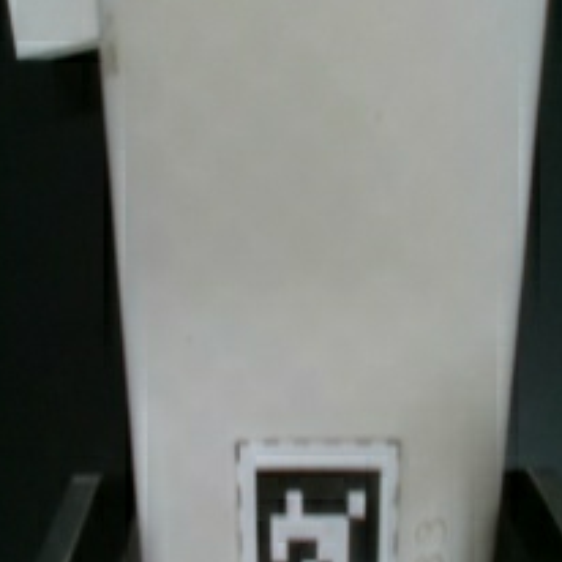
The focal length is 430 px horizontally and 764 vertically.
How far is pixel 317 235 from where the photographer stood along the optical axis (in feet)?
0.21

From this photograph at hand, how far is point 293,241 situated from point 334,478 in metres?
0.02

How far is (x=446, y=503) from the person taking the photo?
0.07 m

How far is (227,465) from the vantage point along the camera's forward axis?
69mm

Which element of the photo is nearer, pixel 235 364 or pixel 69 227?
pixel 235 364

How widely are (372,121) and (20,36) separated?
0.647ft

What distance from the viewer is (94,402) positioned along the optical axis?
25.8 cm

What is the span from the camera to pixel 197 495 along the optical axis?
70mm

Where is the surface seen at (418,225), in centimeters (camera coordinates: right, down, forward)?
(2.0, -0.5, 6.3)

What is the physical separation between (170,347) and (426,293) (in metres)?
0.04

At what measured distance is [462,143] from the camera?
0.06 meters

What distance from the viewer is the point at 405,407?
67mm

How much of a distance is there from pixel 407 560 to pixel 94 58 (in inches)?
8.57

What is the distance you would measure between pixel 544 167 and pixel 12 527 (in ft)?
1.10

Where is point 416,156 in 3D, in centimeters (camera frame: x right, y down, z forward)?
(1.9, -1.0, 6.1)

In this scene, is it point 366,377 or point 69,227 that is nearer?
point 366,377

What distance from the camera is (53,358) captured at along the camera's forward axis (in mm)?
254

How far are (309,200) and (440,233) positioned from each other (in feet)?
0.06

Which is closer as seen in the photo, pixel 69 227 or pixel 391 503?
pixel 391 503

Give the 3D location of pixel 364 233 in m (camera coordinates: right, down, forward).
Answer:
(0.012, -0.004, 0.063)

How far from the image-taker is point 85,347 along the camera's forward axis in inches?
9.94
